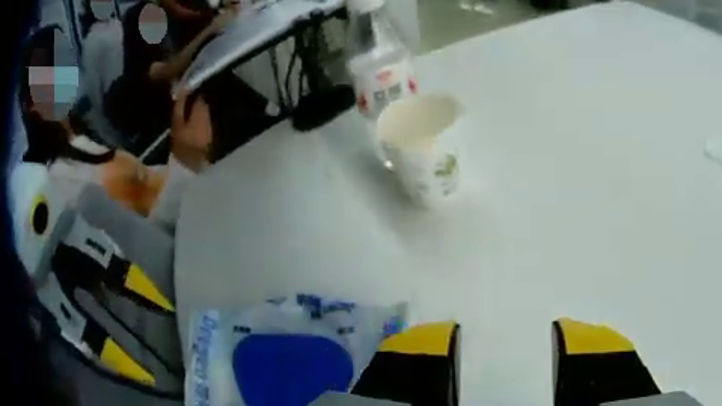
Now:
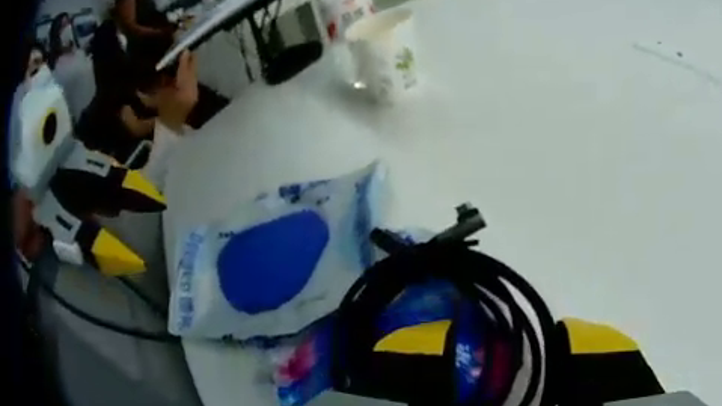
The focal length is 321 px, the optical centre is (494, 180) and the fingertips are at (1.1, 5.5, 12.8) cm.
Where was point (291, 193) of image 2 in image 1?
[311, 305]
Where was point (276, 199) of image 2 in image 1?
[294, 305]
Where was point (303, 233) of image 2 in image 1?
[325, 361]
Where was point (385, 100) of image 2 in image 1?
[419, 203]
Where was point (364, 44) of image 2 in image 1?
[397, 151]
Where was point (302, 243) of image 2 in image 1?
[323, 372]
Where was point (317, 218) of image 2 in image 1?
[340, 350]
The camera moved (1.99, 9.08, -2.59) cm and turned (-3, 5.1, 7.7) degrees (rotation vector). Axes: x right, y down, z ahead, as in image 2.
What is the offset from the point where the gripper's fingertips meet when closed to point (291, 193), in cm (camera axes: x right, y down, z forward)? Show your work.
In image 1: (311, 305)
Lens distortion: too large to triangulate
Depth ≈ 21.7 cm
Right of the camera ≈ -16.1 cm
Down from the camera ≈ 1.0 cm
Offset = (right, down, depth) - fingertips = (-16.1, 1.0, 21.7) - (1.1, 5.5, 12.8) = (-17.2, -4.5, 8.9) cm
If I closed now, would that point be between the fingertips? no
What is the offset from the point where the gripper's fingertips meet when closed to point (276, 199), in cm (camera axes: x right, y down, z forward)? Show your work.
In image 1: (294, 305)
Lens distortion: too large to triangulate
Depth ≈ 21.6 cm
Right of the camera ≈ -17.7 cm
Down from the camera ≈ 1.6 cm
Offset = (right, down, depth) - fingertips = (-17.7, 1.6, 21.6) - (1.1, 5.5, 12.8) = (-18.8, -3.9, 8.8) cm
If I closed now, would that point be between the fingertips? no
